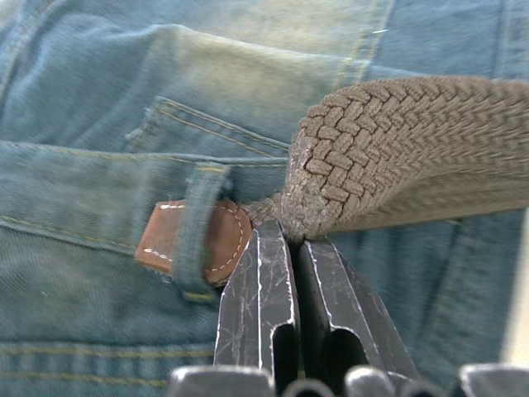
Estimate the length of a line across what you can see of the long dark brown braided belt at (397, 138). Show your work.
Physical span ≈ 4.8 cm
Endpoints: (389, 80), (410, 223)
Span in pixels = √((410 - 389)² + (223 - 80)²) = 145 px
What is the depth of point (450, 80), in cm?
10.4
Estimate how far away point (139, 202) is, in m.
0.137
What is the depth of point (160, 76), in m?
0.175
